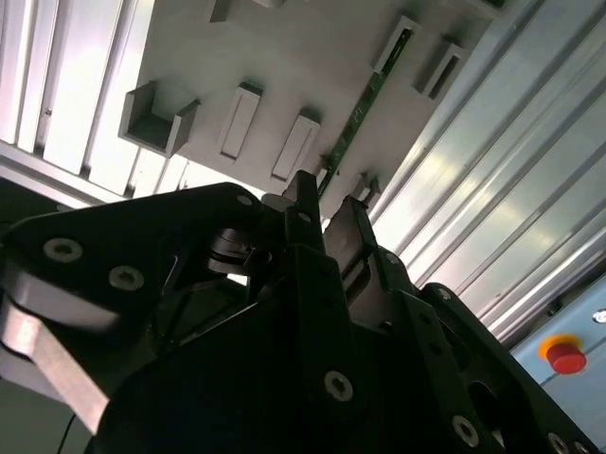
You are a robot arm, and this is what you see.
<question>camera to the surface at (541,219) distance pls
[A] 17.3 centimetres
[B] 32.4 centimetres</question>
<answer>B</answer>
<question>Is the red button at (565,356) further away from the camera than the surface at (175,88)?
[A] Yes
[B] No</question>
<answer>A</answer>
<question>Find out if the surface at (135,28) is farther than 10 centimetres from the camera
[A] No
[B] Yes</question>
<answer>B</answer>
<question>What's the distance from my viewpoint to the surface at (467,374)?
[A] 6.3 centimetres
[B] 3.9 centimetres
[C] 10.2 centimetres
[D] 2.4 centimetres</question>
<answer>C</answer>
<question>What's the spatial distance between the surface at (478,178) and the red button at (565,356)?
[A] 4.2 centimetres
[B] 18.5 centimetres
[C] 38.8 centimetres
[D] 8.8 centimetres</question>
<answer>B</answer>
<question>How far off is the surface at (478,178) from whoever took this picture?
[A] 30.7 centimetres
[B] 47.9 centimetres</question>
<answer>A</answer>
